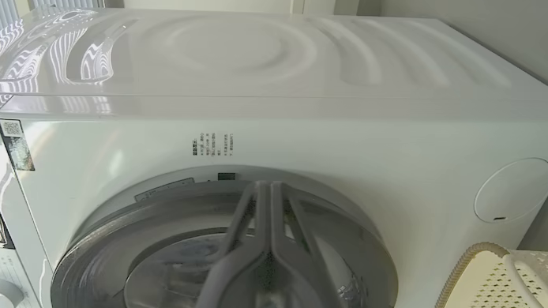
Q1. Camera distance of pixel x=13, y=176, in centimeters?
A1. 40.9

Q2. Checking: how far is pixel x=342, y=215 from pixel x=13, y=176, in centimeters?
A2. 36.2

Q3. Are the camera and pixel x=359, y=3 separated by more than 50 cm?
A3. Yes.

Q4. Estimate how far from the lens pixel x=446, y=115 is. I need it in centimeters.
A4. 42.4

